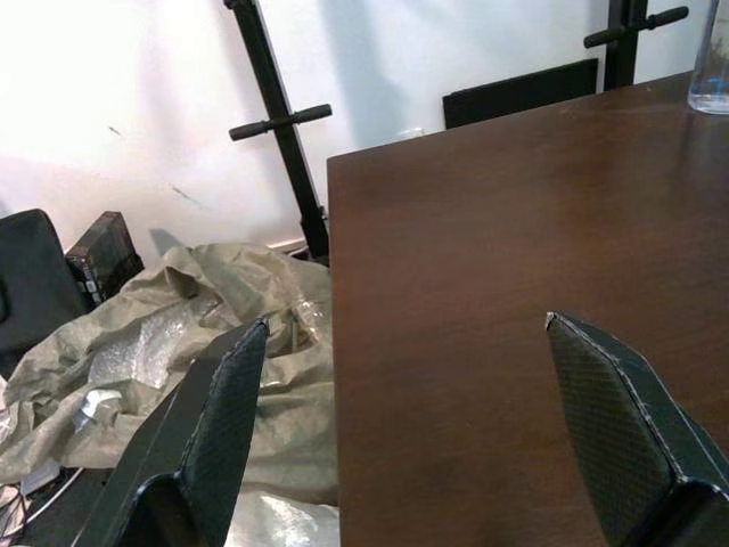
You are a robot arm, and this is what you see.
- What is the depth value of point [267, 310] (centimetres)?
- 86.0 centimetres, roughly.
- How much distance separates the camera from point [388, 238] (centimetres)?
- That's 38.4 centimetres.
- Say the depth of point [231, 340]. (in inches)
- Approximately 3.8 inches.
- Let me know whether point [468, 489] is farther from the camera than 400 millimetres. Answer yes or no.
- no
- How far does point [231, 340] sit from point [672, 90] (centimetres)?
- Straight line: 58.0 centimetres.
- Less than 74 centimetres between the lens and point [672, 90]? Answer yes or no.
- yes
